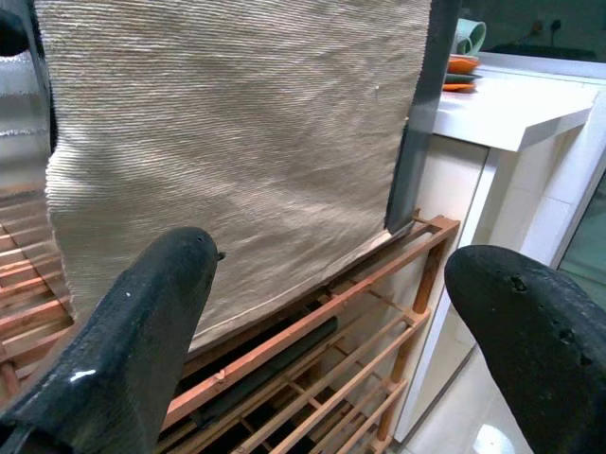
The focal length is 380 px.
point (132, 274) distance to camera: 7 cm
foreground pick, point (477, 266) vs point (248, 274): point (477, 266)
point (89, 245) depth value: 21 cm
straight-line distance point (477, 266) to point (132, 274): 7 cm
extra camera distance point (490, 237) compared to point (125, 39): 49 cm
